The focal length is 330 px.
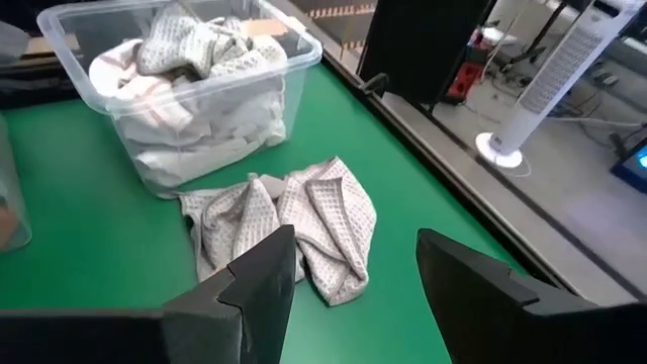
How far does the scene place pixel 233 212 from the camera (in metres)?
0.358

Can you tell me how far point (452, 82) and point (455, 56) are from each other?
271mm

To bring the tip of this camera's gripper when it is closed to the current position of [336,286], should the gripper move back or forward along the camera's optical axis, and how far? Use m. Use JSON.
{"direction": "forward", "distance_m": 0.242}

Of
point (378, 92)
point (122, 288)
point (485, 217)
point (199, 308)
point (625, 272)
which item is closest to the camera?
point (199, 308)

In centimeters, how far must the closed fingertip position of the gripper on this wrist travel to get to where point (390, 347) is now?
27.4

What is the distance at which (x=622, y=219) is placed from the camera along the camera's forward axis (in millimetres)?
1828

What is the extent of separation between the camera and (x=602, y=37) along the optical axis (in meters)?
1.419

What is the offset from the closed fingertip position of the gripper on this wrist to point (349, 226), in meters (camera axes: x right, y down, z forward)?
(0.014, 0.033, 0.276)

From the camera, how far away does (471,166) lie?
188.4cm

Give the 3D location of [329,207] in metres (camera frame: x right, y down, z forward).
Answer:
(0.001, 0.029, 0.385)

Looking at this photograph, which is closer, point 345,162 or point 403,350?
point 403,350

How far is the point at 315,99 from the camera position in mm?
585

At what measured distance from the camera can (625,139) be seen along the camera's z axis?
227.2cm

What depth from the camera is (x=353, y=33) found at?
268.7cm

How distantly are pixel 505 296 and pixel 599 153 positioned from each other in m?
2.859

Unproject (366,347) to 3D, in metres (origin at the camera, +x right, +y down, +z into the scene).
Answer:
(0.038, 0.165, 0.328)

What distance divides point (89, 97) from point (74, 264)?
0.574ft

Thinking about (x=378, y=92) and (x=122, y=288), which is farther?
(x=378, y=92)

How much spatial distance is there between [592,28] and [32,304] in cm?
197.0

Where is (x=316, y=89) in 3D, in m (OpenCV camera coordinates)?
(-0.021, -0.172, 0.605)

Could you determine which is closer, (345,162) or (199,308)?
(199,308)

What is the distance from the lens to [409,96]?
2.124 meters

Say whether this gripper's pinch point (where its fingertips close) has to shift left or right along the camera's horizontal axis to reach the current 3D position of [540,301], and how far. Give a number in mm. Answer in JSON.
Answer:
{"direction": "right", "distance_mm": 28}

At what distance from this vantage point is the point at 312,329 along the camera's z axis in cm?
32.9

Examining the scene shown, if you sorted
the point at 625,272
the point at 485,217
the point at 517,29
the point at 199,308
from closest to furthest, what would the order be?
the point at 199,308, the point at 485,217, the point at 625,272, the point at 517,29

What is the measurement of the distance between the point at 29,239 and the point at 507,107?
106.15 inches

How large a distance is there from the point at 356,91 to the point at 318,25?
233.3 centimetres
